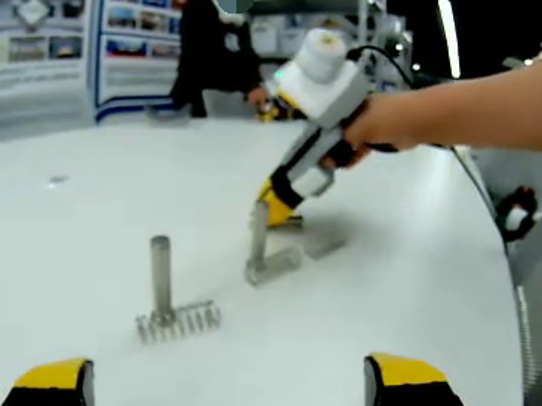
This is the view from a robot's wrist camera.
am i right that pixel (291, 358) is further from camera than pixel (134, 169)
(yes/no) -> no
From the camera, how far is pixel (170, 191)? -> 41.6 centimetres
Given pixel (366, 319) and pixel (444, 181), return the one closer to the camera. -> pixel (366, 319)
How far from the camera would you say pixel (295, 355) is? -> 17.4 centimetres
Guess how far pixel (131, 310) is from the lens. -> 18.7 centimetres
